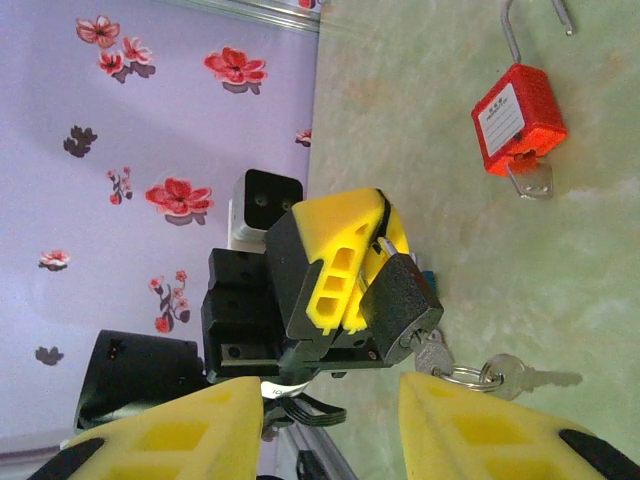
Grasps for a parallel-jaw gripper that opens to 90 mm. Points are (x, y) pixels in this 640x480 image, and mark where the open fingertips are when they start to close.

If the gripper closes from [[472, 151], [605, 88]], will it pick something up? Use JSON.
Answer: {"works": true}

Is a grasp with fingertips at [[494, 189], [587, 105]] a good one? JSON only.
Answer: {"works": true}

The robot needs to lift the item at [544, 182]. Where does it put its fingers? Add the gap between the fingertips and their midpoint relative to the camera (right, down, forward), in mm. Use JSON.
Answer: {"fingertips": [[521, 206], [542, 49]], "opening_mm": 83, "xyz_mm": [111, -60, 206]}

